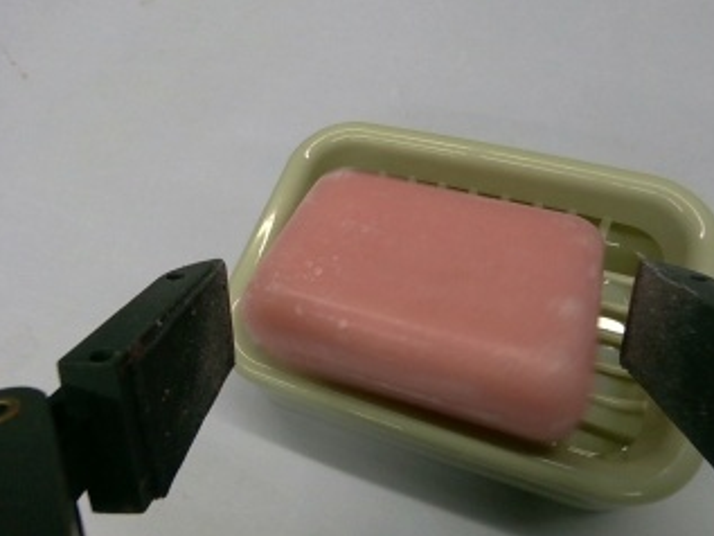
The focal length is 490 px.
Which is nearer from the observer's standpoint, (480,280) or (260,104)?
(480,280)

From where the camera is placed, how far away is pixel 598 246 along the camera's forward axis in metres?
0.110

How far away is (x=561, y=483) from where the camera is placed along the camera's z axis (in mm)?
103

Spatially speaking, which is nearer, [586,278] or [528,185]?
[586,278]

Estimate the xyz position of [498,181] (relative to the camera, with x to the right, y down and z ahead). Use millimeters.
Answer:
(41, -25, 140)

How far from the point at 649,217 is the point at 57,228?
21.0 centimetres

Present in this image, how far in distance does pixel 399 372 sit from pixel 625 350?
0.047m

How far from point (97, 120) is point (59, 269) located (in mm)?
72

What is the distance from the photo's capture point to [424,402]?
112mm

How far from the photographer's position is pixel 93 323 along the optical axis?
179mm

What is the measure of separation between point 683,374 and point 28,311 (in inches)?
8.08

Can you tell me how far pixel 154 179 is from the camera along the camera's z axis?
0.201 metres

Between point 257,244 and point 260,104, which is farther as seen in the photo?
point 260,104

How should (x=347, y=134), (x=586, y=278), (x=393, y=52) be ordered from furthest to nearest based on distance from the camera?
1. (x=393, y=52)
2. (x=347, y=134)
3. (x=586, y=278)

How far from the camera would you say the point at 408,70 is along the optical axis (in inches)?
7.87

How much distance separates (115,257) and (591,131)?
0.181 m

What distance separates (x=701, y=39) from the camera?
180 mm

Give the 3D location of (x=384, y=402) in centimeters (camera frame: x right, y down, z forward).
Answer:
(0.7, 3.2, 11.7)

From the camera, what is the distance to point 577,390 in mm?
99

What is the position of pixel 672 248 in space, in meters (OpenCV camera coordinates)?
(0.084, -0.005, 0.124)

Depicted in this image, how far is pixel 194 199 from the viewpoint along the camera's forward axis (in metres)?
0.193

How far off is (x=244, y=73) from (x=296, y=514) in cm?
17.6

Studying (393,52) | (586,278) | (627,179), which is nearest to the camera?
(586,278)
